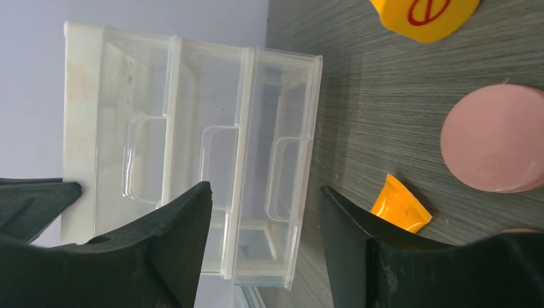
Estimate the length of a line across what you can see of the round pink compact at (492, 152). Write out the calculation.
Real span ≈ 5.5 cm
Endpoints: (492, 85), (492, 191)
Span in the image = 191 − 85 = 106 px
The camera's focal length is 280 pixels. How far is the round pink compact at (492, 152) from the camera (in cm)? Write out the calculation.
Distance from the camera = focal length × real span / span in the image = 280 × 5.5 / 106 = 14.5 cm
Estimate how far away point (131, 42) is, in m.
0.225
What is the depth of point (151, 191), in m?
0.254
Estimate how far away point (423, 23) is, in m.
0.168
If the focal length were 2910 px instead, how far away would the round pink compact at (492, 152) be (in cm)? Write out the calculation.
Distance from the camera = focal length × real span / span in the image = 2910 × 5.5 / 106 = 151.0 cm
